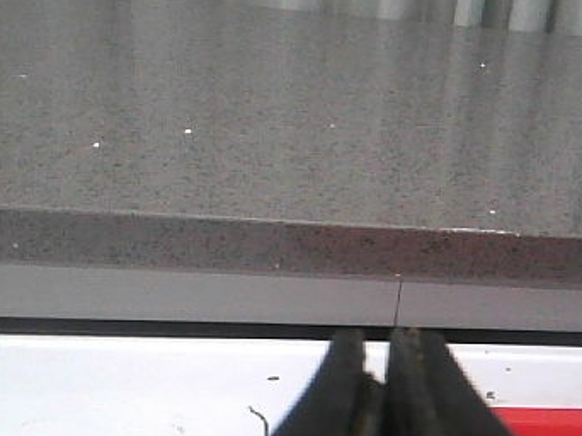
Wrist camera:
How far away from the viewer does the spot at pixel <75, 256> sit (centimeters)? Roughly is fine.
Maybe 58 centimeters.

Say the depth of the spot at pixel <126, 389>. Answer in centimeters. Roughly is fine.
55 centimeters or so.

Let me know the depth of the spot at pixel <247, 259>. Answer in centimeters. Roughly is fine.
Maybe 58 centimeters.

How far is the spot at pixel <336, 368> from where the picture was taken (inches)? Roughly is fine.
Depth: 4 inches.

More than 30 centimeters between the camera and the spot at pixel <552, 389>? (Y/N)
Y

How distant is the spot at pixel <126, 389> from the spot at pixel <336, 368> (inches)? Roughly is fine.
Looks like 18 inches.

